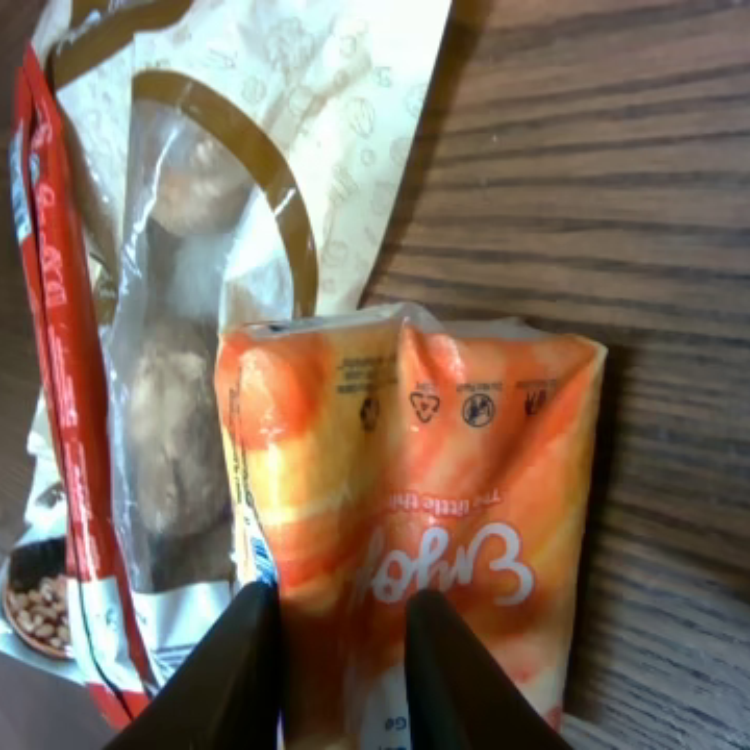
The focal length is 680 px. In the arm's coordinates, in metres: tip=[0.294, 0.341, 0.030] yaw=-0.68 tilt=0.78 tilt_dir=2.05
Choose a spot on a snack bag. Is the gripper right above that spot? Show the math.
Snack bag: at (409, 423)
Spot straight below the gripper: (349, 620)
Error right in the picture ≈ 0.007 m
Error up in the picture ≈ 0.028 m
Picture right, in the arm's axes = (cos(yaw), sin(yaw)) = (cos(-0.68), sin(-0.68)) = (0.778, -0.629)
Picture up, in the arm's axes = (-sin(yaw), cos(yaw)) = (0.629, 0.778)
Move = error right × picture right + error up × picture up = 0.007 × (0.778, -0.629) + 0.028 × (0.629, 0.778) = (0.023, 0.017) m
Goal = tip + move = (0.294, 0.341) + (0.023, 0.017) = (0.317, 0.358) m
Distance to move = √(0.023² + 0.017²) = 0.029 m
Lined up (within 0.02 m)? 0.029 ≥ 0.02, so no
